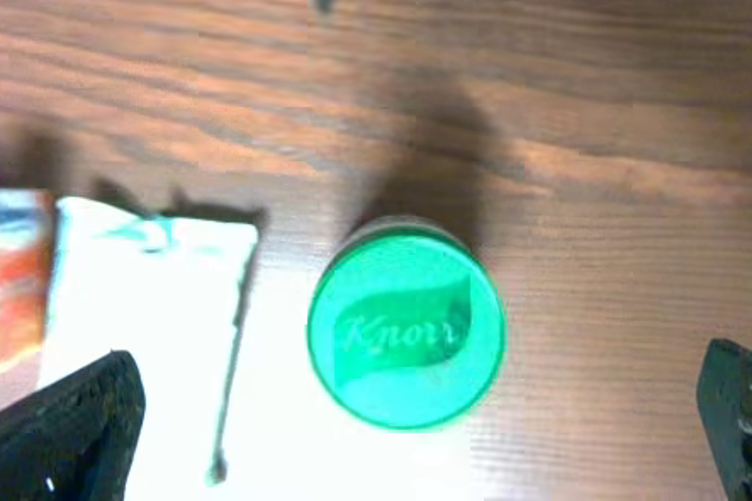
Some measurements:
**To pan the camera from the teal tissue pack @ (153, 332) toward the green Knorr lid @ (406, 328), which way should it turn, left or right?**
right

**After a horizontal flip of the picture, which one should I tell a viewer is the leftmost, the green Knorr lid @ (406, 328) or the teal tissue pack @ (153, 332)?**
the green Knorr lid

